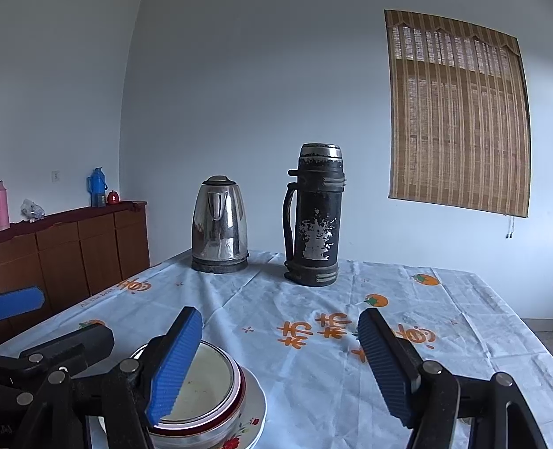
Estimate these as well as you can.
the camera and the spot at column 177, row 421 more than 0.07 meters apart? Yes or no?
Yes.
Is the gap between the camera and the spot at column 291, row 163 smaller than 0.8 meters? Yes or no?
No.
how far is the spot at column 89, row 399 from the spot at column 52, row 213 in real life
Approximately 2.60 meters.
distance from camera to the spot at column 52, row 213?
Close to 1.80 meters.
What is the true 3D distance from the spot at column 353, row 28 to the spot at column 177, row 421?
About 2.25 meters.
